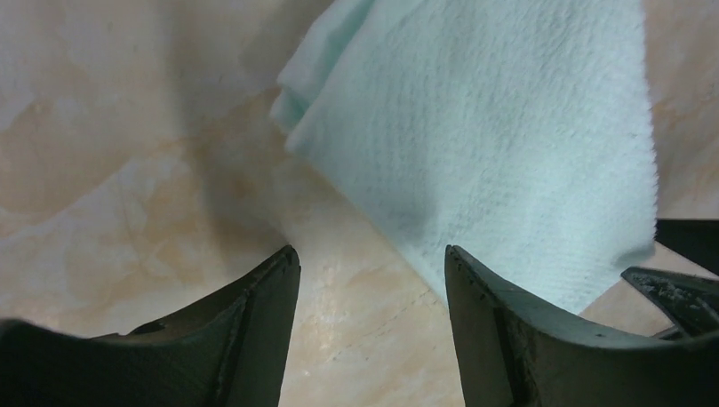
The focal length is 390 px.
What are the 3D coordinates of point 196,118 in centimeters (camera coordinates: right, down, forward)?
(-4.8, -2.5, 11.4)

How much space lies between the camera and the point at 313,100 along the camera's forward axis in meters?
0.125

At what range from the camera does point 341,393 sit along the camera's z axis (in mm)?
213

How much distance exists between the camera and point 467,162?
16.0cm

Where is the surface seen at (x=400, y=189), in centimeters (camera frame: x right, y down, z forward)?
(1.7, -0.6, 15.6)

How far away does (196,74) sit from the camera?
108 mm

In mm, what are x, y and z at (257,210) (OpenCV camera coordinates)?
(-36, 2, 136)

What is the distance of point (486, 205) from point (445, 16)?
0.085 m

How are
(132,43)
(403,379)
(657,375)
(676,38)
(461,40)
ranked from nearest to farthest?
(657,375) → (132,43) → (461,40) → (676,38) → (403,379)

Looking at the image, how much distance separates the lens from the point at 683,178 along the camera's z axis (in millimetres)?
256

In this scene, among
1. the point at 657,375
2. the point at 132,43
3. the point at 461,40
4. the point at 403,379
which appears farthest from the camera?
the point at 403,379

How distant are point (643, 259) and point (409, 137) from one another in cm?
20.5

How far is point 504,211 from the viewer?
7.06 inches

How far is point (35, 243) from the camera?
0.113 metres

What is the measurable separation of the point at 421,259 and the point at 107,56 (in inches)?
5.47

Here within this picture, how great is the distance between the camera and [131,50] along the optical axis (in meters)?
0.100

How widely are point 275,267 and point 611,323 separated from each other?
0.341m

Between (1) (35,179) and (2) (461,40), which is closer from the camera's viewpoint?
(1) (35,179)

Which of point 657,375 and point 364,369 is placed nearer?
point 657,375

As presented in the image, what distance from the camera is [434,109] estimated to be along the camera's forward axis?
0.469 ft

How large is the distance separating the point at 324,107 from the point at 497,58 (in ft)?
0.226

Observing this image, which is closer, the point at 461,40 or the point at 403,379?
the point at 461,40

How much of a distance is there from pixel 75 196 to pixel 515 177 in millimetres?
164
